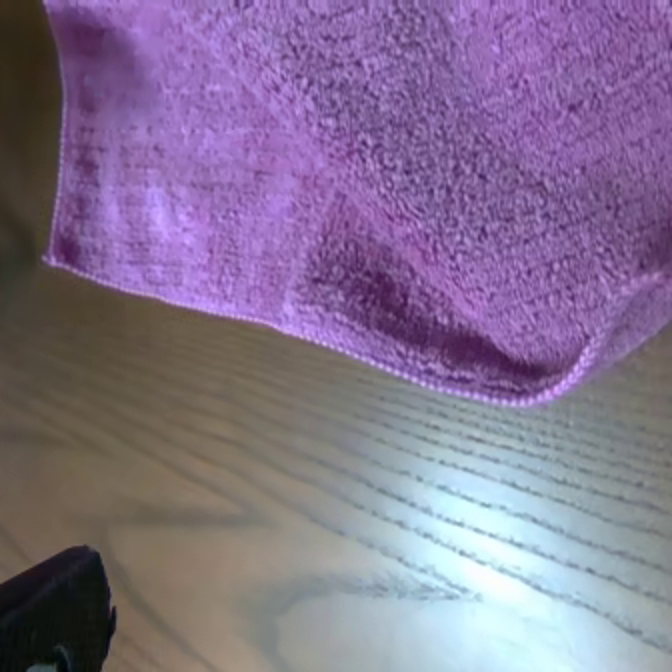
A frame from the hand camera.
> For alignment with the cloth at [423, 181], how should the TCP move sideways and vertically in the tool frame in inches?
right 0.1 and up 1.6
> What is the projected distance from the fingertips to the cloth along the approach direction in inches?
4.8
